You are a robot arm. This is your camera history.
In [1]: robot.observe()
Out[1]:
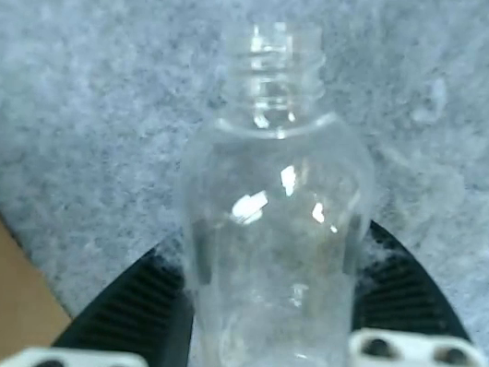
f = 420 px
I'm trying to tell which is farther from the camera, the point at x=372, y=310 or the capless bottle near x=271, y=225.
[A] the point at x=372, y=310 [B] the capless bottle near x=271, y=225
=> B
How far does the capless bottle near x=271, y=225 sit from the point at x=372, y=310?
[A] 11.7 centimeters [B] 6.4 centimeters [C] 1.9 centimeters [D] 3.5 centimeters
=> D
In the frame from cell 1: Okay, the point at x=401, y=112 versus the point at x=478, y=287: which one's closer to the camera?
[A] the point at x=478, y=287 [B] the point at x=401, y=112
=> B
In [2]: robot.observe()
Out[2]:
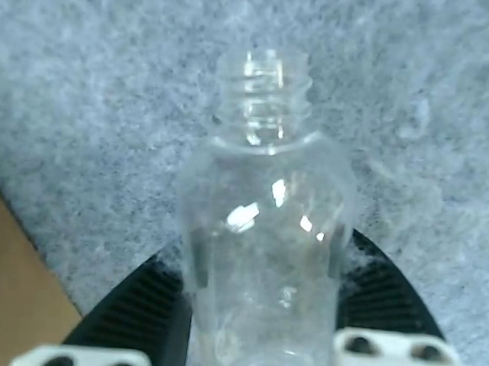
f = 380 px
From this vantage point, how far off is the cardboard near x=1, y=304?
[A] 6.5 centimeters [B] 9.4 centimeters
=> B
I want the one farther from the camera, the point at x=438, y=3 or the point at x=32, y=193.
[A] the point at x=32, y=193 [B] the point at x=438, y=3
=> A
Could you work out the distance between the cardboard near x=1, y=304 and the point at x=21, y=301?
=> 0.9 centimeters
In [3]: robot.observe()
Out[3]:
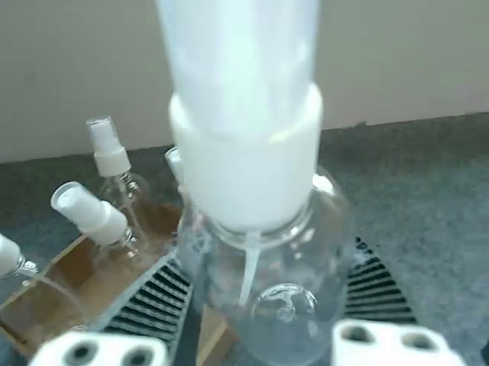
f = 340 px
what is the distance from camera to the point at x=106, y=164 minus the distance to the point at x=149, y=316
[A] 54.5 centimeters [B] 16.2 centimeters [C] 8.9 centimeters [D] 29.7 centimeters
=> B
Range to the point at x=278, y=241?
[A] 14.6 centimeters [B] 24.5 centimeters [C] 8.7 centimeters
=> C
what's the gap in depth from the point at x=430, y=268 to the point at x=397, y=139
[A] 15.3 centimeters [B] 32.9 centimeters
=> A
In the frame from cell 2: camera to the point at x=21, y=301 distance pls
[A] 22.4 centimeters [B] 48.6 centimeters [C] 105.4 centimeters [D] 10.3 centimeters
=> D
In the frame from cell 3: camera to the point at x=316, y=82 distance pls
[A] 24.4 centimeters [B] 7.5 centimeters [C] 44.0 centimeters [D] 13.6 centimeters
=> C
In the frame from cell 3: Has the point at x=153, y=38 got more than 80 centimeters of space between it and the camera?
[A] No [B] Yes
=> A
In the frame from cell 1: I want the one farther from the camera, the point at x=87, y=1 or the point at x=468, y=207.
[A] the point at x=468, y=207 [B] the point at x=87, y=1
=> A
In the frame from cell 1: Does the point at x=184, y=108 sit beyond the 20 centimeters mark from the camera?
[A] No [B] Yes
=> A
